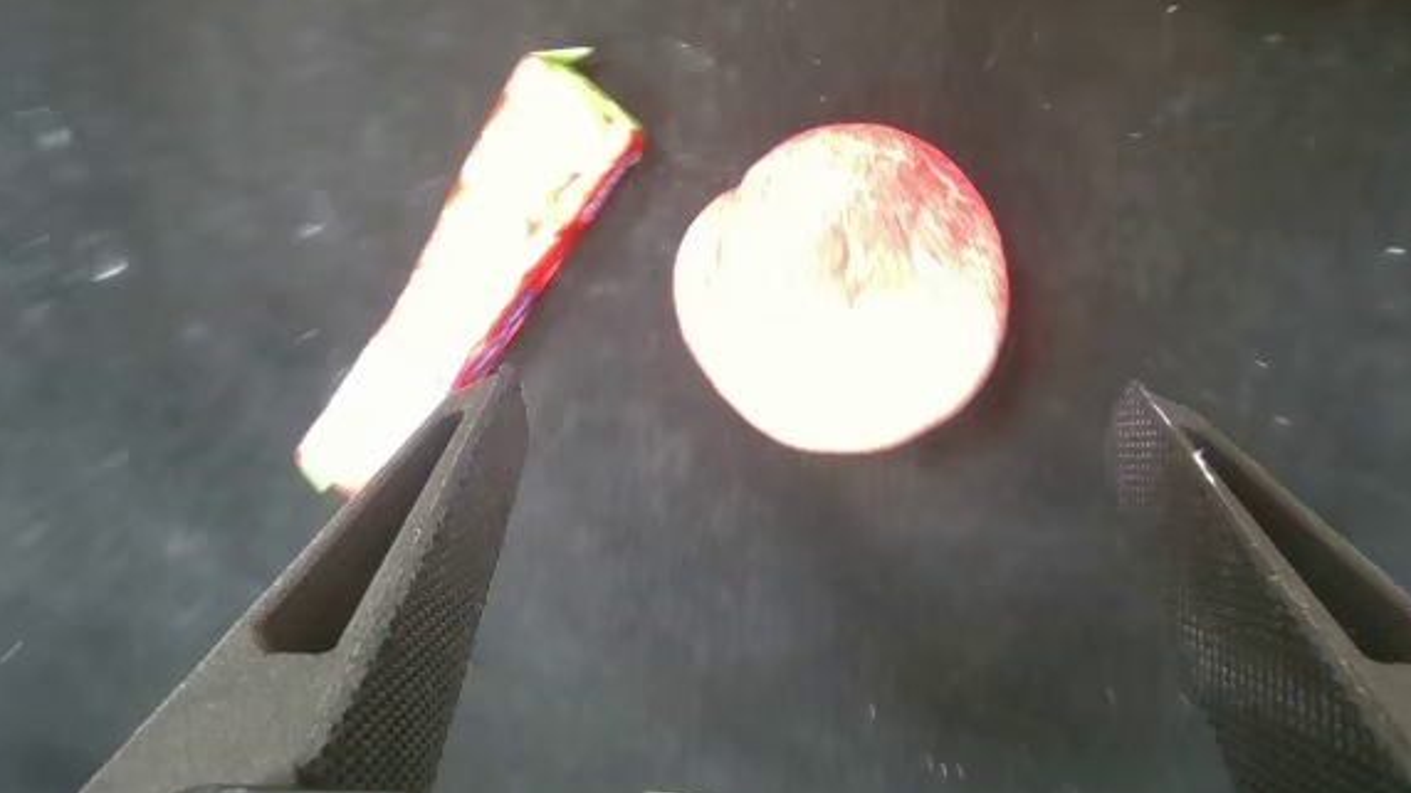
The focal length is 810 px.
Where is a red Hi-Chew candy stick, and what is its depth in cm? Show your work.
Pixel: (559, 142)
Edges: (424, 252), (527, 311)
Size in the image = √((527 − 424)² + (311 − 252)²) = 119 px
Physical size ≈ 2.8 cm
Distance from the camera = focal length × physical size ÷ size in the image = 810 × 2.8 ÷ 119 = 19.1 cm
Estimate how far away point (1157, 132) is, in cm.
18.6
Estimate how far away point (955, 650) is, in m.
0.233
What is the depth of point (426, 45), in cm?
19.9
